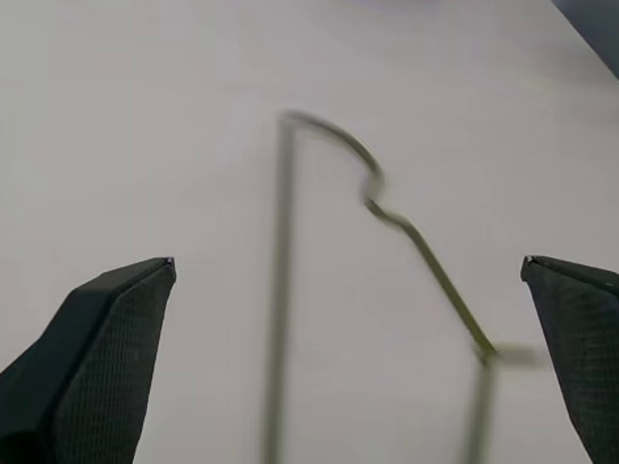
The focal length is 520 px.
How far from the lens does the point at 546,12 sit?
0.547m

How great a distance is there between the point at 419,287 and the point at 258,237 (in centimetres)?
7.4

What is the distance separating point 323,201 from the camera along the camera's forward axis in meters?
0.255

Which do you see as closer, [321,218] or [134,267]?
[134,267]

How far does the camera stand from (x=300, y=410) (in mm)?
173

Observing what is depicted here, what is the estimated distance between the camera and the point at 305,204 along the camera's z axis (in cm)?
25.2

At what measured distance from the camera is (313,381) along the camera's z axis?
182mm

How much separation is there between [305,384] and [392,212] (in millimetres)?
108

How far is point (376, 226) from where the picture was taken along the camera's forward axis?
24.8 centimetres

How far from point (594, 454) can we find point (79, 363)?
7.8cm

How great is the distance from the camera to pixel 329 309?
20.7 cm

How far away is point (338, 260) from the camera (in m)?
0.227

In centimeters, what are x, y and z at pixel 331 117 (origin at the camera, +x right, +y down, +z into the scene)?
(1.4, -7.0, 31.4)

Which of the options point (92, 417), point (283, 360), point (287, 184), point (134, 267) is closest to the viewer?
point (92, 417)

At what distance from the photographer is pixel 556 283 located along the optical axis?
93 mm

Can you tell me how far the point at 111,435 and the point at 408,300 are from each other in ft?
0.530

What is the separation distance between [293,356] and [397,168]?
138mm

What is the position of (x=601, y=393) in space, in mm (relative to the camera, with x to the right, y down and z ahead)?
(45, 25, 80)

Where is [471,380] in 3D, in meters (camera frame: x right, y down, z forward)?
(0.060, 0.055, 0.191)

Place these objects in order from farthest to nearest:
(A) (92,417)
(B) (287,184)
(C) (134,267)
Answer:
(B) (287,184), (C) (134,267), (A) (92,417)

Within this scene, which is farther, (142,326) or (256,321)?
(256,321)

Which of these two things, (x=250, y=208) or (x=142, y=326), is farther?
(x=250, y=208)
